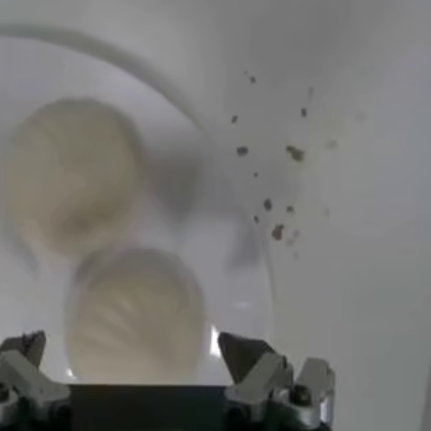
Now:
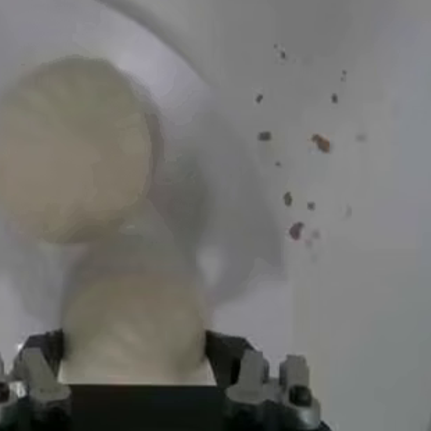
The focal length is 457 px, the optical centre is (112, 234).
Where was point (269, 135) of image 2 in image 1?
[245, 149]
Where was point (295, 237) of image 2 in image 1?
[277, 237]
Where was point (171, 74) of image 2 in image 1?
[151, 105]
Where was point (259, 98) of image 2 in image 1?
[234, 118]
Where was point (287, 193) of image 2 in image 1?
[266, 200]
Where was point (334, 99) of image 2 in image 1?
[303, 113]
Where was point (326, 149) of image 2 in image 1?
[299, 158]
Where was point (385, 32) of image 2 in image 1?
[347, 51]
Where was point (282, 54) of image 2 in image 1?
[252, 79]
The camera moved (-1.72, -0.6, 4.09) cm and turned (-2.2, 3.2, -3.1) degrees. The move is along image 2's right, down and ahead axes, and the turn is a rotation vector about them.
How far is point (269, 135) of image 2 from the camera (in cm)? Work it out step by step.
Match in image 1: (245, 149)
Lens distortion: small
Without the rotation = (245, 149) rotated by (2.2, -3.2, 3.1) degrees = (223, 139)
Disparity in x = 223 - 269 = -46 px
Pixels from centre = 223 - 112 = 111 px
Depth = (focal length × move right - pixels from centre × move ahead) / disparity = (457 × (-1.72) - 111 × 4.09) / (-46) = (-786.04 - 453.99) / (-46) = -1240.03 / (-46) = 27.0 cm
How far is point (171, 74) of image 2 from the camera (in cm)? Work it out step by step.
Match in image 1: (151, 105)
Lens distortion: small
Without the rotation = (151, 105) rotated by (2.2, -3.2, 3.1) degrees = (133, 88)
Disparity in x = 133 - 171 = -38 px
Pixels from centre = 133 - 112 = 21 px
Depth = (focal length × move right - pixels from centre × move ahead) / disparity = (457 × (-1.72) - 21 × 4.09) / (-38) = (-786.04 - 85.89) / (-38) = -871.93 / (-38) = 22.9 cm
